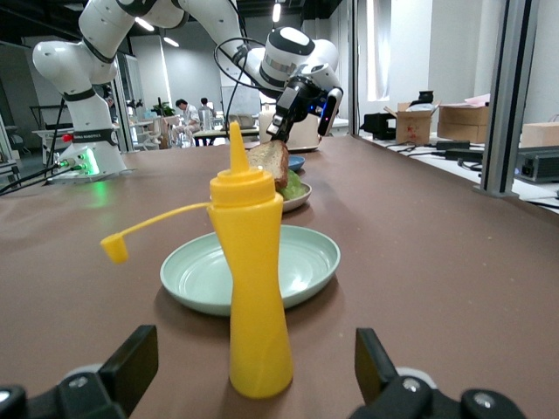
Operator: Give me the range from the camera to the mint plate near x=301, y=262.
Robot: approximately 0.40m
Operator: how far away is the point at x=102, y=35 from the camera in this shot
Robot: approximately 0.94m
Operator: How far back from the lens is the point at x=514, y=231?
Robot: approximately 0.46m
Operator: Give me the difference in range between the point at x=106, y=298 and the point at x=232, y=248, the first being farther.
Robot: approximately 0.18m
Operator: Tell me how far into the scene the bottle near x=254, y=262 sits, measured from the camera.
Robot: approximately 0.19m
